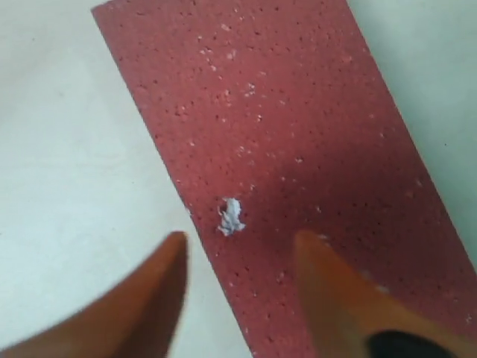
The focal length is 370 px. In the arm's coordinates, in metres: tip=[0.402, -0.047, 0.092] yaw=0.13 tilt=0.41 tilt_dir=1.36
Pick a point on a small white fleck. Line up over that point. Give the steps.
Small white fleck: at (230, 216)
Spot straight below the gripper: (225, 234)
Gap right in the picture ≈ 0.003 m
Gap up in the picture ≈ 0.008 m
Picture right, in the arm's axes = (cos(yaw), sin(yaw)) = (cos(0.13), sin(0.13)) = (0.992, 0.130)
Picture up, in the arm's axes = (-sin(yaw), cos(yaw)) = (-0.130, 0.992)
Move = gap right × picture right + gap up × picture up = 0.003 × (0.992, 0.130) + 0.008 × (-0.130, 0.992) = (0.002, 0.008) m
Goal = tip + move = (0.402, -0.047) + (0.002, 0.008) = (0.404, -0.039) m
Distance to move = √(0.002² + 0.008²) = 0.008 m
Lined up to begin with (within 0.02 m)? 0.008 < 0.02, so yes
